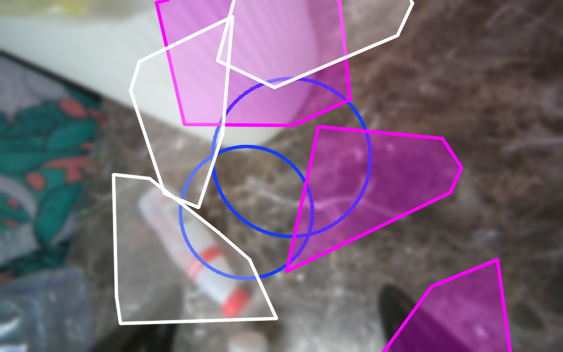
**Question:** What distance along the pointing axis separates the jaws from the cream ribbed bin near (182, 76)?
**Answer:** 0.109 metres

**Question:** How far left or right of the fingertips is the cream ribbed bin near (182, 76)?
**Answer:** left by 0.077 metres

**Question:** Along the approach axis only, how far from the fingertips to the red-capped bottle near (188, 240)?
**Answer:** 0.124 metres

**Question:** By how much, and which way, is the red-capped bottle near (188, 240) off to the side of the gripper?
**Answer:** left by 0.112 metres

